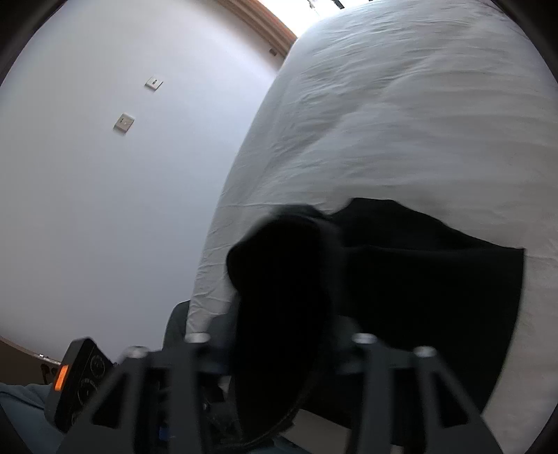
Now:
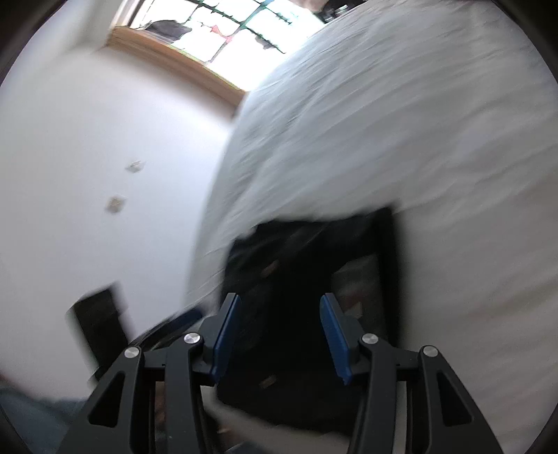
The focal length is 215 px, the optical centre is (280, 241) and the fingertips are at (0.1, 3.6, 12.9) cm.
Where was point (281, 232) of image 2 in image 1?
[395, 219]
